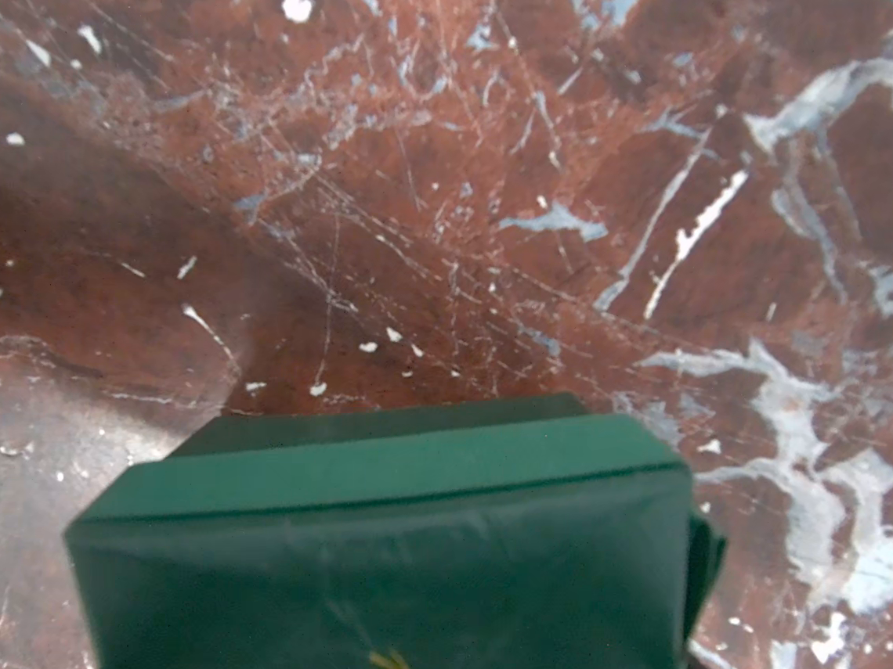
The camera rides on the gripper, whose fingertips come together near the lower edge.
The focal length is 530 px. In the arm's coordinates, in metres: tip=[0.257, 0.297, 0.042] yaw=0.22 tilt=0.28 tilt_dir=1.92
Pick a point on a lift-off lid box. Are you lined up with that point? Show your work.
Lift-off lid box: pixel (379, 588)
Going straight down, the gripper lands at: (401, 661)
Error right in the image ≈ -0.002 m
Error up in the image ≈ 0.026 m
Image right, in the arm's axes = (cos(yaw), sin(yaw)) = (cos(0.22), sin(0.22)) = (0.976, 0.218)
Image up, in the arm's axes = (-sin(yaw), cos(yaw)) = (-0.218, 0.976)
Move = error right × image right + error up × image up = -0.002 × (0.976, 0.218) + 0.026 × (-0.218, 0.976) = (-0.008, 0.025) m
Goal = tip + move = (0.257, 0.297) + (-0.008, 0.025) = (0.249, 0.322) m
Distance to move = √((-0.008)² + 0.025²) = 0.026 m
Lined up (within 0.02 m)? 0.026 ≥ 0.02, so no
